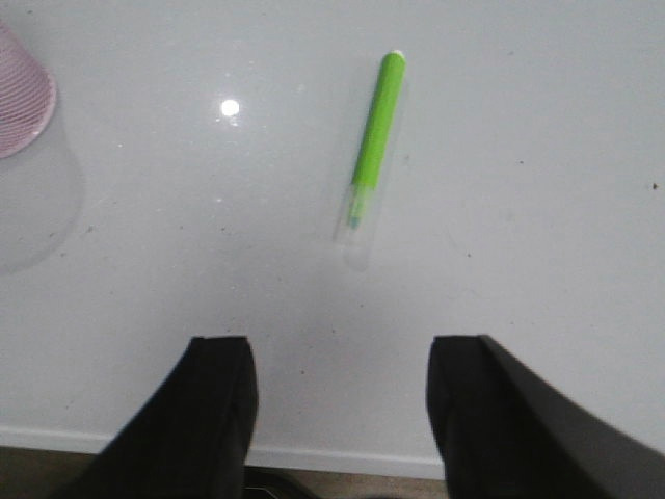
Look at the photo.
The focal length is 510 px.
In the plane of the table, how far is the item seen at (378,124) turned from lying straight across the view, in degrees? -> Approximately 76°.
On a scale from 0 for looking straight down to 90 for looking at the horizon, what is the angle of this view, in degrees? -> Approximately 16°.
